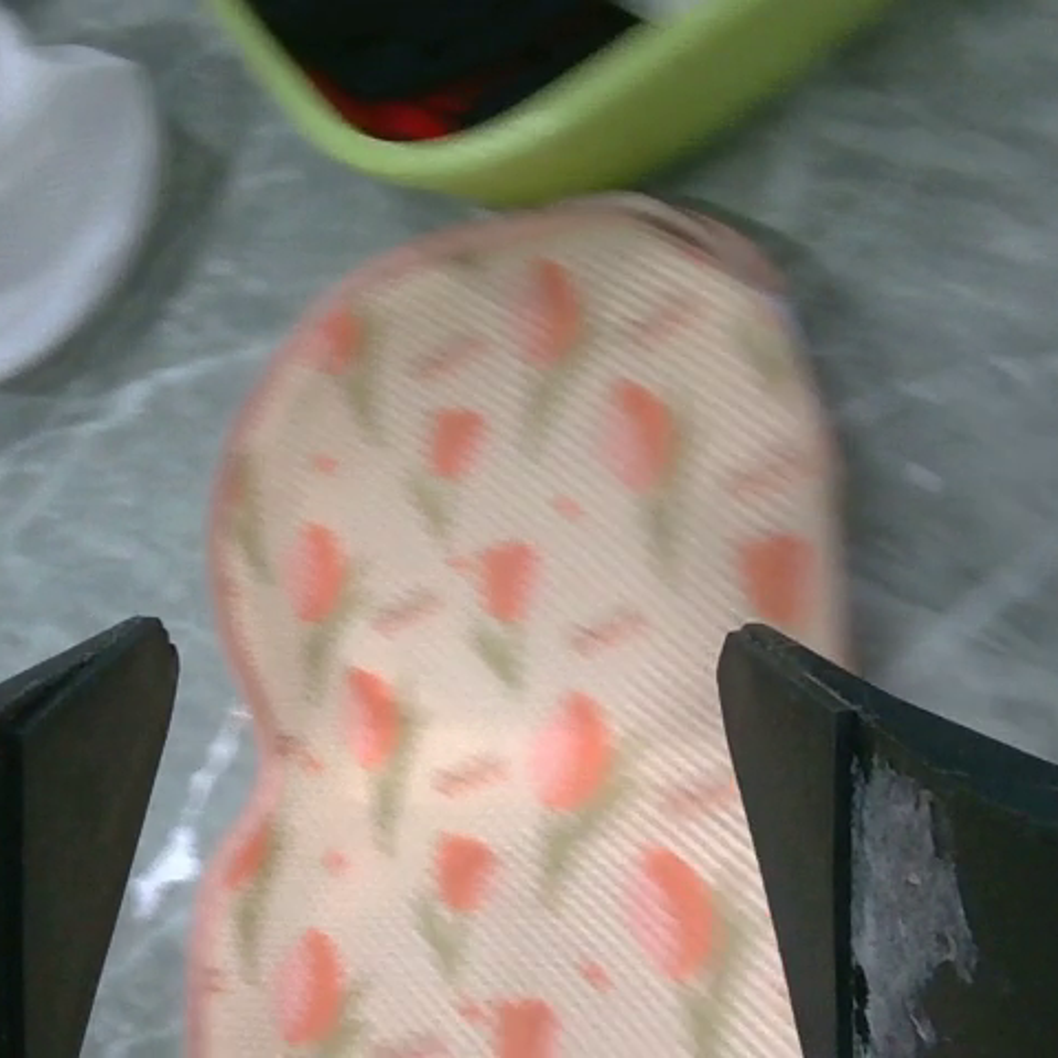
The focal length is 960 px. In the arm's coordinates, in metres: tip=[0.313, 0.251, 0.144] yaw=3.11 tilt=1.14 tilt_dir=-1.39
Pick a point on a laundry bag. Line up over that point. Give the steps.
Laundry bag: pixel (523, 662)
Where the gripper would land: (630, 682)
Offset right in the image ≈ -0.030 m
Offset up in the image ≈ 0.007 m
Image right, in the arm's axes = (cos(yaw), sin(yaw)) = (cos(3.11), sin(3.11)) = (-1.000, 0.032)
Image up, in the arm's axes = (-sin(yaw), cos(yaw)) = (-0.032, -1.000)
Move = offset right × image right + offset up × image up = -0.030 × (-1.000, 0.032) + 0.007 × (-0.032, -1.000) = (0.030, -0.008) m
New position = tip + move = (0.313, 0.251) + (0.030, -0.008) = (0.343, 0.243) m
Length of the move = √(0.030² + (-0.008)²) = 0.031 m
Lined up already (within 0.02 m)? 0.031 ≥ 0.02, so no
